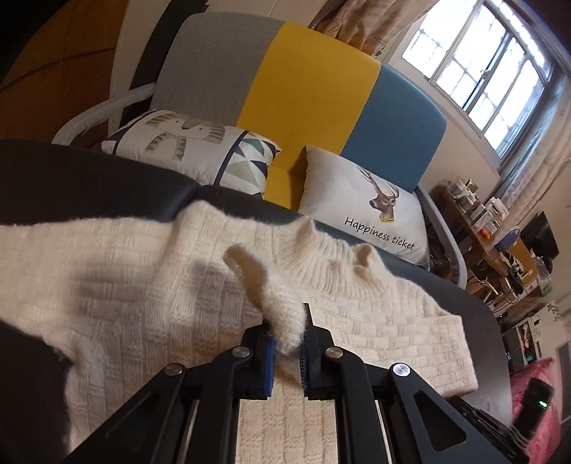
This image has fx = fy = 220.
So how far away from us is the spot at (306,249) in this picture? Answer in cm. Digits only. 23.8
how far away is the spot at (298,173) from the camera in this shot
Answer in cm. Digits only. 78.1
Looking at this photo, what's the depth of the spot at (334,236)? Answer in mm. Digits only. 315
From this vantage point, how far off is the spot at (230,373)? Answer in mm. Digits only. 64
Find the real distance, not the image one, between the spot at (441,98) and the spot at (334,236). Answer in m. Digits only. 1.180
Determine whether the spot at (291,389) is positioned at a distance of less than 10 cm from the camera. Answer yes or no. no
